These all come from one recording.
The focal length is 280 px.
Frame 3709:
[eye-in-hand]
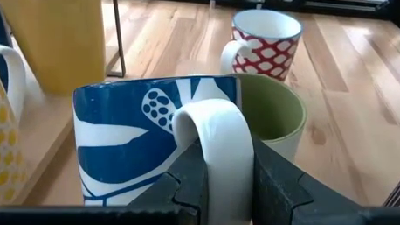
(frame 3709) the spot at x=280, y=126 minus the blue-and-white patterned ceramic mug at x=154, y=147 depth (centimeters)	17.9
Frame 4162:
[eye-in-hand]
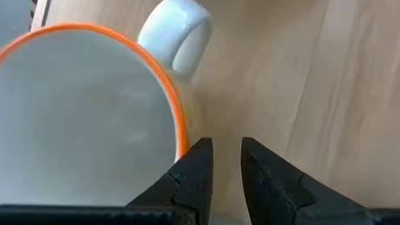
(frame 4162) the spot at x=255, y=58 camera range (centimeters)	19.1
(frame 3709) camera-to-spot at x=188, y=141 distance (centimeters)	10.5
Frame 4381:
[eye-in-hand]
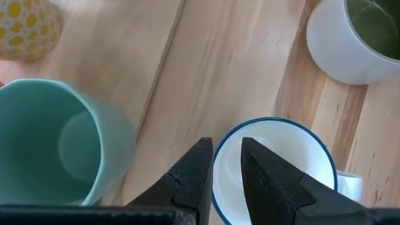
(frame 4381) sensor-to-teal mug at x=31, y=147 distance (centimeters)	21.3
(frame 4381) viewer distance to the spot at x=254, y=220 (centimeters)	8.6
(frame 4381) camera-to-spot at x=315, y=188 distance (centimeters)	6.7
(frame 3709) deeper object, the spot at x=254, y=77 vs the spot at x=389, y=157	spot at x=389, y=157
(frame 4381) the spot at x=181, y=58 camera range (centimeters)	30.3
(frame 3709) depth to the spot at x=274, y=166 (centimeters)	7.9
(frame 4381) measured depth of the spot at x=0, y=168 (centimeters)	18.4
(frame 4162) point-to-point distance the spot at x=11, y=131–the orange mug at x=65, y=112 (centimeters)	2.0
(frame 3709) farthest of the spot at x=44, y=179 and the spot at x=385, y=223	spot at x=44, y=179
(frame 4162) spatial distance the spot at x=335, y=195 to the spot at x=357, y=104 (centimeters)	18.9
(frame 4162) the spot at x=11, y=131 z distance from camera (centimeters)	10.9
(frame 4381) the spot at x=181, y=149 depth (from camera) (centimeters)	29.7
